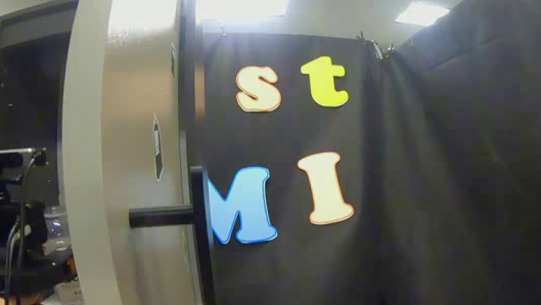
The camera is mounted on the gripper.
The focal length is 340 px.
Query: Does the pale cabinet door located at (127, 175) or the surface at (110, 288) sit farther from the camera?
Result: pale cabinet door located at (127, 175)
Query: How far does the camera sit from the surface at (315, 130), in cm? Number only.
Result: 123.5
Query: So how far away from us is the surface at (324, 295) in this picture, in cm? Number only.
Result: 97.4
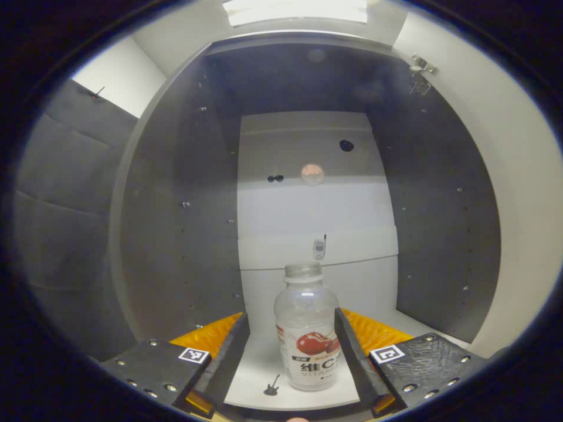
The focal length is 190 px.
Query: Does the surface at (420, 131) or the cabinet located at (176, 223) sit farther from the camera?
Result: surface at (420, 131)
Query: How far does the camera sit from the surface at (162, 121), in cm? Number only.
Result: 13.2
Query: So how far away from us is the surface at (202, 118) in this picture, in cm? Number only.
Result: 21.9
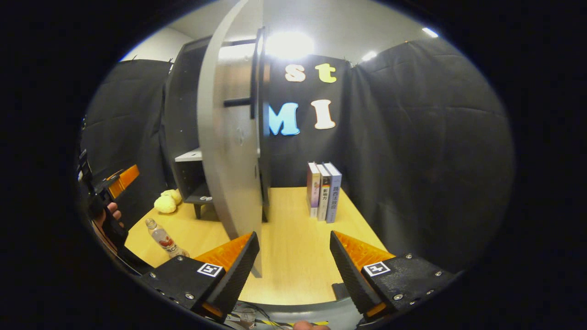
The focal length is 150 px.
Query: Does the surface at (224, 234) or the surface at (279, 190) sit farther from the camera?
Result: surface at (279, 190)
Query: How far does the camera sit from the surface at (177, 132), in cm? Number only.
Result: 40.2
Query: So how far away from us is the surface at (364, 129) in this picture, in cm? Number only.
Result: 92.4
